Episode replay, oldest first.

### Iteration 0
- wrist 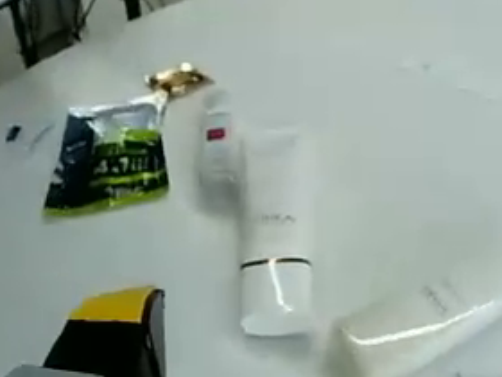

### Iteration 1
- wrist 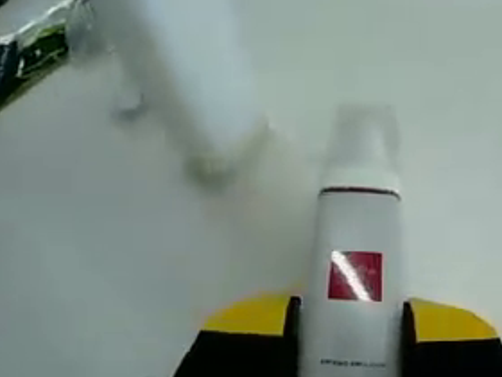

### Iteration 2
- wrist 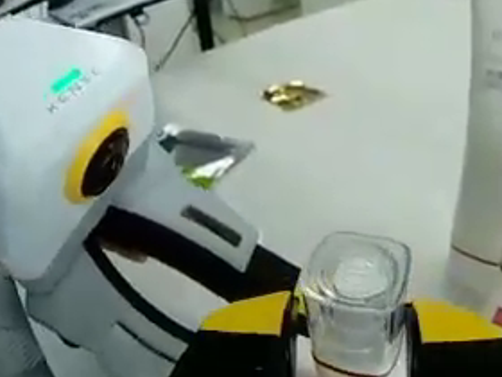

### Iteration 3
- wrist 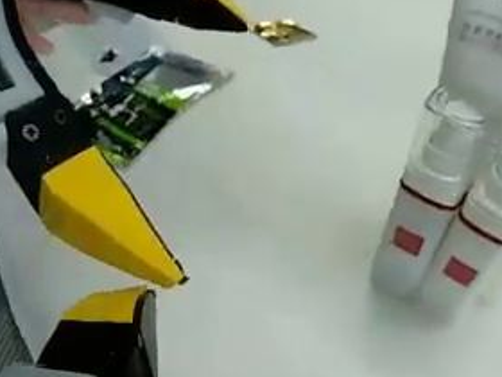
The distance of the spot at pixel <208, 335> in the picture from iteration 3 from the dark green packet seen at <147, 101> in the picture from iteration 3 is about 8.8 inches.
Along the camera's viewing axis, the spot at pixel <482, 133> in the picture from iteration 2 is 5.9 inches out.
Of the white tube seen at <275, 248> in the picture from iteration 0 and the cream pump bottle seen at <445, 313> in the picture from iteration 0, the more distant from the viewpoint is the white tube.
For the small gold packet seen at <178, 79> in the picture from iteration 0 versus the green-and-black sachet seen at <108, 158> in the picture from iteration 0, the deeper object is the small gold packet.
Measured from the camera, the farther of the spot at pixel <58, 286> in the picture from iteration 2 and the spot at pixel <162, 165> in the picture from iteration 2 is the spot at pixel <162, 165> in the picture from iteration 2.
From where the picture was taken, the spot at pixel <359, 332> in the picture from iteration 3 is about 7.5 inches away.
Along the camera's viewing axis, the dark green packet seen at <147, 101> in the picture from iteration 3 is 13.4 inches out.
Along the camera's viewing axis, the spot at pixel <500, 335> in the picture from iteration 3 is 6.9 inches out.
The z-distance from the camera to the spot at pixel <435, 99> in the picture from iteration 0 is 14.4 inches.
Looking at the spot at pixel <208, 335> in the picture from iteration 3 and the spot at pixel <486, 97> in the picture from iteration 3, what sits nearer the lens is the spot at pixel <486, 97> in the picture from iteration 3.
